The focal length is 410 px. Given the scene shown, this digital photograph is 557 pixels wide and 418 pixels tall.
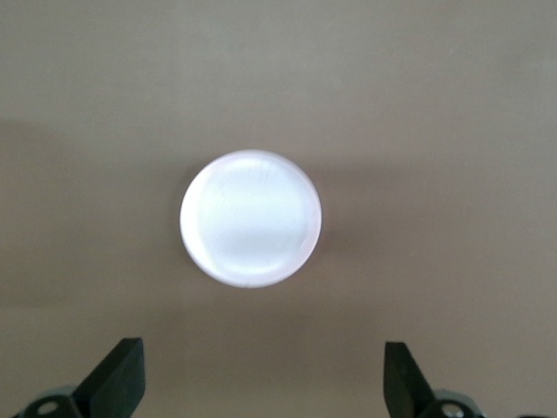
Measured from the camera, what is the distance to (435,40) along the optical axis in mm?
513

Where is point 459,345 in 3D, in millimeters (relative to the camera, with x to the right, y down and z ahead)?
(280, 212, 623)

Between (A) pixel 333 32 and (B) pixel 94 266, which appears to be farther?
(B) pixel 94 266

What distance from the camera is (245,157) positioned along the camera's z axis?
53.4 centimetres

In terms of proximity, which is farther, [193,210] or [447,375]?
[447,375]

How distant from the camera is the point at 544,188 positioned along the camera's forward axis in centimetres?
56.6

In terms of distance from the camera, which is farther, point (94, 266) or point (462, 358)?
point (462, 358)

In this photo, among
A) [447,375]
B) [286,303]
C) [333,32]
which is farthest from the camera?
[447,375]

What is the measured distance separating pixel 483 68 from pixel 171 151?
425mm

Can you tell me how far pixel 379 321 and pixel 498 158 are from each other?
289mm

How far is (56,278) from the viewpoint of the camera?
0.577 metres

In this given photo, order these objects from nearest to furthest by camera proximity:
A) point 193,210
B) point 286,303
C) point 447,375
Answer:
1. point 193,210
2. point 286,303
3. point 447,375

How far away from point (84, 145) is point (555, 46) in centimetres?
63.0

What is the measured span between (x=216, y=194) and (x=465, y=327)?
0.425 meters

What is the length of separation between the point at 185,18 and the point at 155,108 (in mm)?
116

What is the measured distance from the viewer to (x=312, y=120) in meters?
0.534

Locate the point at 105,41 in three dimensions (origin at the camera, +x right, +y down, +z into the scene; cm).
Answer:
(-21.2, -20.5, 50.3)

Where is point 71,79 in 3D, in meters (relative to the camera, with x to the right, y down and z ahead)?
(-0.257, -0.161, 0.513)

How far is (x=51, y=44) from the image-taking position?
0.502 meters

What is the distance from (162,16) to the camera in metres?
0.498

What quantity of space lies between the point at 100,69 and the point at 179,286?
303 millimetres

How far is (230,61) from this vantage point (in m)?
0.513

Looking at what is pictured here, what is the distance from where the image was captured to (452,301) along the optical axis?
60.4cm
